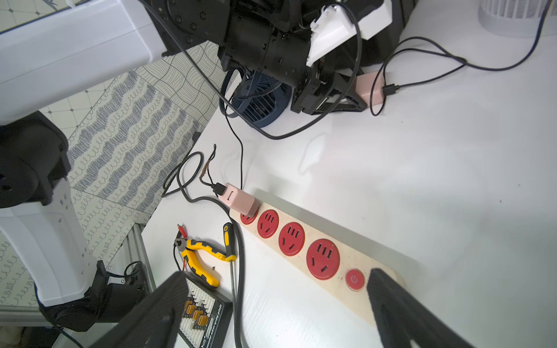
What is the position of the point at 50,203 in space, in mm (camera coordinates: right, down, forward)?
(-300, 41, 259)

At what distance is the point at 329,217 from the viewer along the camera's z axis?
0.823 ft

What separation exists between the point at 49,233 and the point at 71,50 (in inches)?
9.51

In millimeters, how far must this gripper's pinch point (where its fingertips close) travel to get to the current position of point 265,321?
190

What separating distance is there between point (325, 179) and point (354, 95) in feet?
0.376

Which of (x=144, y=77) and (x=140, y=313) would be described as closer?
(x=140, y=313)

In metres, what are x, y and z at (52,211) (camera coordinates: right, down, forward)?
(-0.305, 0.052, 0.265)

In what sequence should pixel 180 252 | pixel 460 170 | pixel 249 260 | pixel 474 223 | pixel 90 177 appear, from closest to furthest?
pixel 474 223
pixel 460 170
pixel 249 260
pixel 180 252
pixel 90 177

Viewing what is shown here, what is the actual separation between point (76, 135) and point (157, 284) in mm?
453

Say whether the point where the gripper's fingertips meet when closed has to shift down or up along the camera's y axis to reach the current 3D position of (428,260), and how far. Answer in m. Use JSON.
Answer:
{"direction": "down", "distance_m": 0.025}

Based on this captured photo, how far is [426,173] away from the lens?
8.18 inches

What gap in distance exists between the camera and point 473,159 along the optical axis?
7.44 inches

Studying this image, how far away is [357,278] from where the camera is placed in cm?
17.8

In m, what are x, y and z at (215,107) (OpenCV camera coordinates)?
(-0.245, -0.239, 0.788)

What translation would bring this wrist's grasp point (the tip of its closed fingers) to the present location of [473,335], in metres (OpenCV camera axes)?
(0.145, 0.062, 0.048)

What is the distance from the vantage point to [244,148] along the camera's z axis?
449 millimetres

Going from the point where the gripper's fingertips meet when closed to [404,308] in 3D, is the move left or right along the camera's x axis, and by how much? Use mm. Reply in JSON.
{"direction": "right", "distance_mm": 46}

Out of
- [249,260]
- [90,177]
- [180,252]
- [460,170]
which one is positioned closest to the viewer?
[460,170]

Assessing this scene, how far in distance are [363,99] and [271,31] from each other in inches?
5.87

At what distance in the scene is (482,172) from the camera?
0.181m

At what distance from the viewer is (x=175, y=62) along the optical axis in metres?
0.662

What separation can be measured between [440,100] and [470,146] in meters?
0.068

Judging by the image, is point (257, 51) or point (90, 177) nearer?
point (257, 51)

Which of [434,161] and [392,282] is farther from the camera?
[434,161]

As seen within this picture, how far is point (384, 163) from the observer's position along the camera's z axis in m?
0.239

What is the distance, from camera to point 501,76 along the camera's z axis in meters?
0.207

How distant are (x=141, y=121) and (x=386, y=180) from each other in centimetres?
71.4
